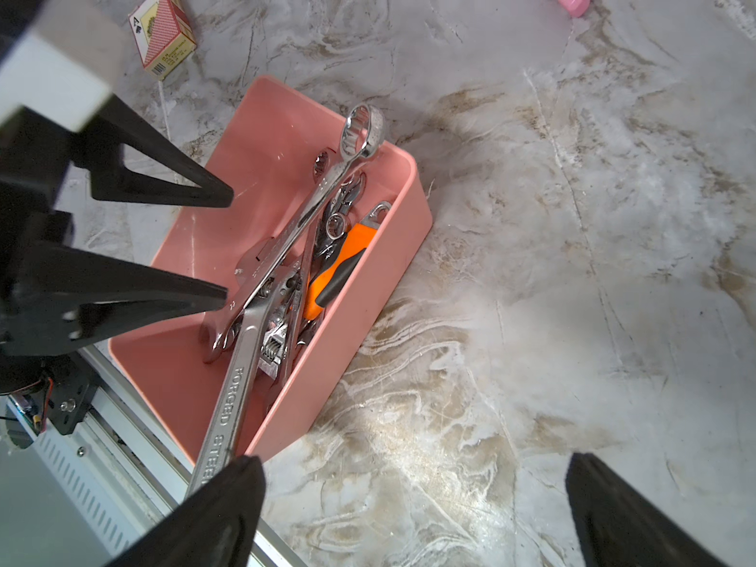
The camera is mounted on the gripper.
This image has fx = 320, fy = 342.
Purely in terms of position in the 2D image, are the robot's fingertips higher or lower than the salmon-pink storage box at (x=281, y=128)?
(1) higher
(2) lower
(2)
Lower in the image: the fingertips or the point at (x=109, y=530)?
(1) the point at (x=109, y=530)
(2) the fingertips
(1)
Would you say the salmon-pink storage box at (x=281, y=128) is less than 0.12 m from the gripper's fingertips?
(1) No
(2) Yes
(1)
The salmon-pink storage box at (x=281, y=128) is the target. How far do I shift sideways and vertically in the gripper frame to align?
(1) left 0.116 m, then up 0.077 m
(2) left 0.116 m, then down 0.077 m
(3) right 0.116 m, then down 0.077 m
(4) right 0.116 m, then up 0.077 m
(1)
